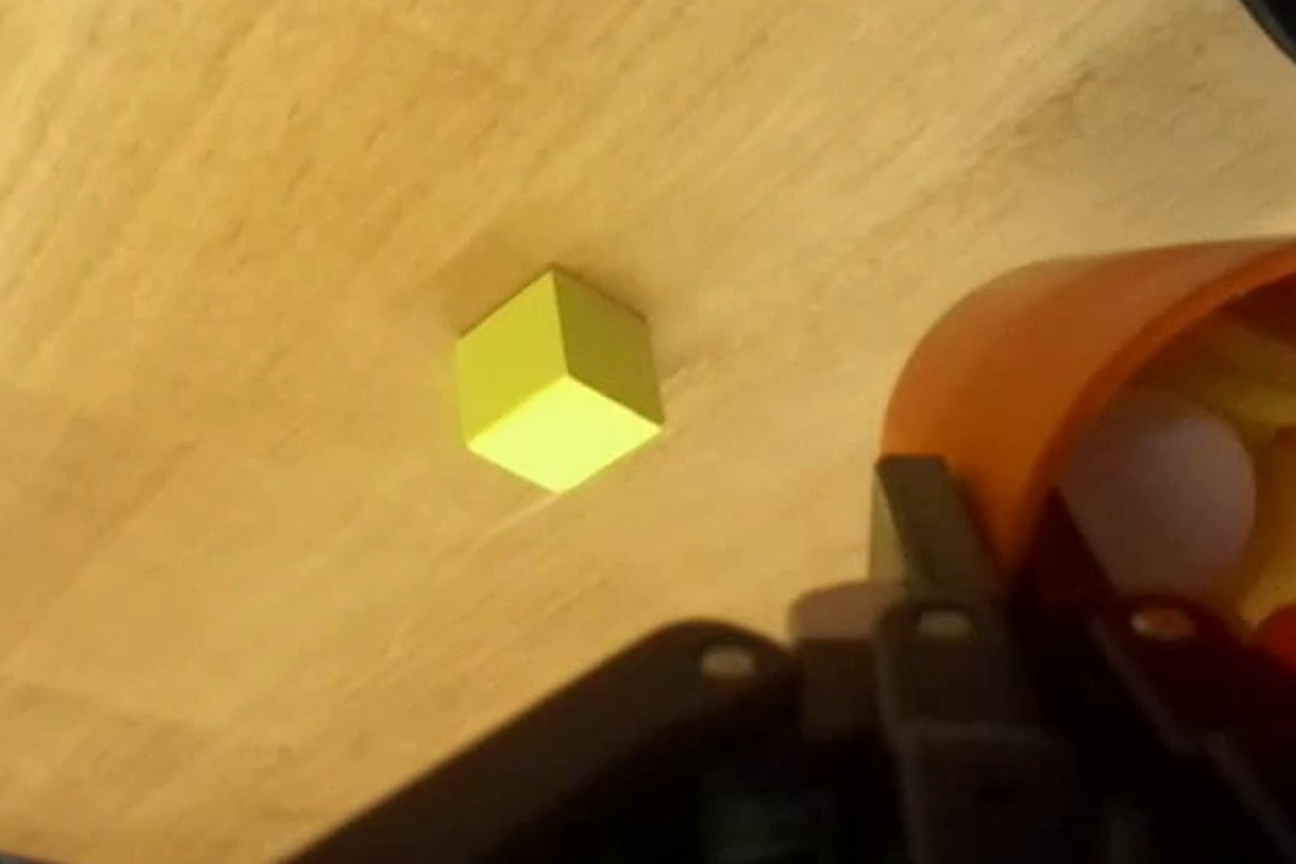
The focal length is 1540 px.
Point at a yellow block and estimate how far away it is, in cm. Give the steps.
Position in the image: (552, 360)
Edges: (471, 449), (642, 323)
Size in pixels = sqrt((642 - 471)^2 + (449 - 323)^2) = 212 px
True size ≈ 4.7 cm
Depth = focal length * true size / size in pixels = 1540 * 4.7 / 212 = 34.1 cm
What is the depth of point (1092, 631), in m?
0.130
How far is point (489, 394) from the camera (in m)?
0.340
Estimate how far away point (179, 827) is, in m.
0.586
